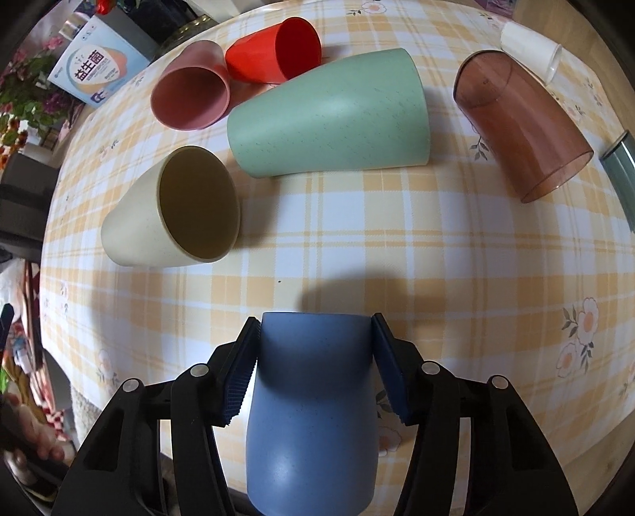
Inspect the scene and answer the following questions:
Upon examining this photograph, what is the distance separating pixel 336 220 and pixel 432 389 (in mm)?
113

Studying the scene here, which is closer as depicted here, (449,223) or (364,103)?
(364,103)

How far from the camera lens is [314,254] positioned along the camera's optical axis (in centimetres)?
15.2

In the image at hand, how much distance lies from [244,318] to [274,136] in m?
0.114

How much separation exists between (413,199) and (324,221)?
2.30 inches

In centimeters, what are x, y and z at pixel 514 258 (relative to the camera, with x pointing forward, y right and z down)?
(12.1, 13.1, -0.4)

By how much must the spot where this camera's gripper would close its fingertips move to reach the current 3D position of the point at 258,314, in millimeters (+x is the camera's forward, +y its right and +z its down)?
(26, -37, -4)

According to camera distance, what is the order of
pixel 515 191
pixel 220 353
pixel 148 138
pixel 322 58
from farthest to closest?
pixel 148 138 > pixel 322 58 > pixel 515 191 > pixel 220 353

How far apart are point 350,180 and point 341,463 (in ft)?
0.507

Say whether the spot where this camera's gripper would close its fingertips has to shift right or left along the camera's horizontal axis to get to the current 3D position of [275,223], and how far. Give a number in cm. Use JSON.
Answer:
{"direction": "left", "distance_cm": 2.6}

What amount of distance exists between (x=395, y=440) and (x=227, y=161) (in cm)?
24.0

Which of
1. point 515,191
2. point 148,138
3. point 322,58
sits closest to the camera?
point 515,191

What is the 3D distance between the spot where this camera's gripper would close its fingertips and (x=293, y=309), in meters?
0.027

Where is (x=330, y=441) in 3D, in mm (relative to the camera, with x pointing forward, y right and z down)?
(74, 6, 66)

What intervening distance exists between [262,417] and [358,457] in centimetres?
4.2

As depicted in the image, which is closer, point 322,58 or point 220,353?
point 220,353

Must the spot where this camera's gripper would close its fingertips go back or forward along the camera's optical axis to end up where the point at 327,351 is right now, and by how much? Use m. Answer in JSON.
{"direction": "back", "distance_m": 0.039}

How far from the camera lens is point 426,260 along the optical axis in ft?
0.445

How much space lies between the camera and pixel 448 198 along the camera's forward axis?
0.447ft

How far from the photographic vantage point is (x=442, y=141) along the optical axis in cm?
14.1

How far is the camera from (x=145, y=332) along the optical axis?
0.179 meters

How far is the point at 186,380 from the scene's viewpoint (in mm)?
65

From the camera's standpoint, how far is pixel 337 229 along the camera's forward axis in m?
0.150

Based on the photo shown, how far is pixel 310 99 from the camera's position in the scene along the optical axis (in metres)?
0.099

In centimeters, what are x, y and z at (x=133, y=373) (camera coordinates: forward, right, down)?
(18.0, -18.1, 11.1)

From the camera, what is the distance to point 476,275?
12.7 cm

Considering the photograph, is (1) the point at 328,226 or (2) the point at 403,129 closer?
(2) the point at 403,129
